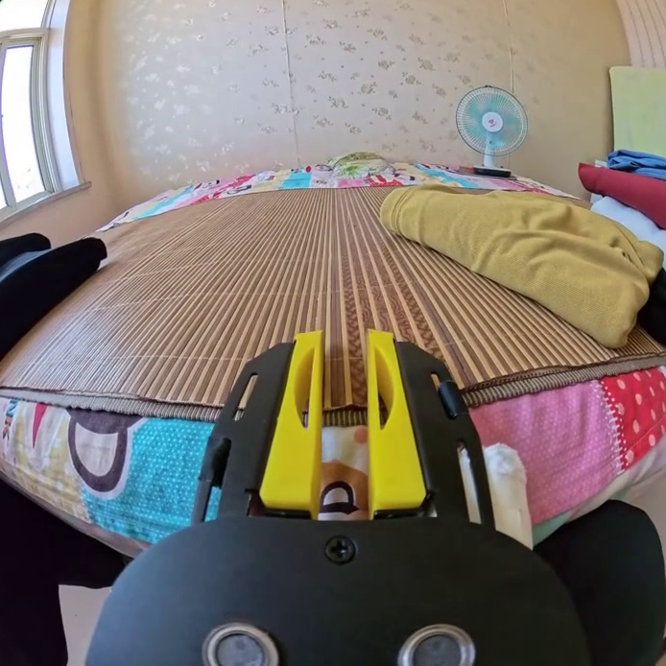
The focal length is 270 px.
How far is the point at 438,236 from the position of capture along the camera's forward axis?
1.013ft

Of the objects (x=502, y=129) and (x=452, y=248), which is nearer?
(x=452, y=248)

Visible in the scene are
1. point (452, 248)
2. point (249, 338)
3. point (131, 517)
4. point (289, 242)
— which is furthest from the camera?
point (289, 242)

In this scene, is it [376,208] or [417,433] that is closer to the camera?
[417,433]

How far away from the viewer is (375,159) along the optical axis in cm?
121.8

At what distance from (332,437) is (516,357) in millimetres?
137

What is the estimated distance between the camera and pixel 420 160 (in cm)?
145.3

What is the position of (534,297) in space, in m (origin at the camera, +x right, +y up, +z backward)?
(0.190, 0.035, -0.213)

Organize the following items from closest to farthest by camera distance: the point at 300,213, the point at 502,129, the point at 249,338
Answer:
the point at 249,338, the point at 300,213, the point at 502,129

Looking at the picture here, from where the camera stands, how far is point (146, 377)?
0.18 metres

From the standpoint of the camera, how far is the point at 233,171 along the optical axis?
150.2 cm

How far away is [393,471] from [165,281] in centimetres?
37.3

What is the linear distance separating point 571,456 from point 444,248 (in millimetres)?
263

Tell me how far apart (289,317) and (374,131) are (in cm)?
167.0

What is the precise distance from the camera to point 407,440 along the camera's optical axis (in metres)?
0.07

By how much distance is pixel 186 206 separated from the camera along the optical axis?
0.87 metres

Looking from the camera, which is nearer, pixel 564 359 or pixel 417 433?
pixel 417 433

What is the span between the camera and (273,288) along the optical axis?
28.0cm

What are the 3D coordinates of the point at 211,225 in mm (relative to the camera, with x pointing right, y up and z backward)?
(-282, 251, -566)

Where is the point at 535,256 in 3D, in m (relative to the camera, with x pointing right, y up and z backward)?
(0.186, 0.072, -0.201)

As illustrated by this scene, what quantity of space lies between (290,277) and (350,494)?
0.778 ft

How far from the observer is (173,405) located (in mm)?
155

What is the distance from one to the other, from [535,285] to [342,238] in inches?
11.09
